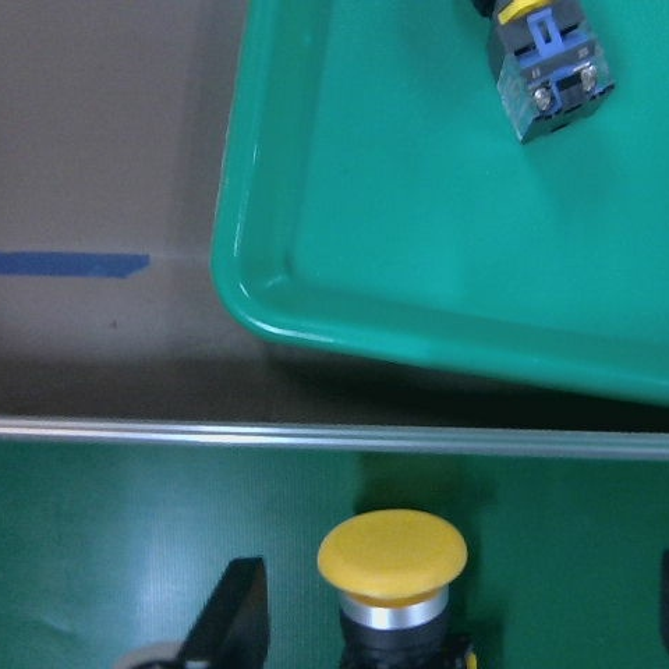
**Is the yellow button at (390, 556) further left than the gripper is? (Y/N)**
Y

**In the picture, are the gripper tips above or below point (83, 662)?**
The gripper tips appear above point (83, 662) in the picture.

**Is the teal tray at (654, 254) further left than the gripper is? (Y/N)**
N

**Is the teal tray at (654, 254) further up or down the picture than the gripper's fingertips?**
The teal tray at (654, 254) is further up in the picture.

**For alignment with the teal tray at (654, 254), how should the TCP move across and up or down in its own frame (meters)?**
Move the gripper 0.081 m right and 0.078 m up.

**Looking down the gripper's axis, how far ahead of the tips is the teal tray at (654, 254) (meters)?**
The teal tray at (654, 254): 0.099 m.

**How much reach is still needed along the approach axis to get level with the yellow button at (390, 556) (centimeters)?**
I'd say 2.0 cm.

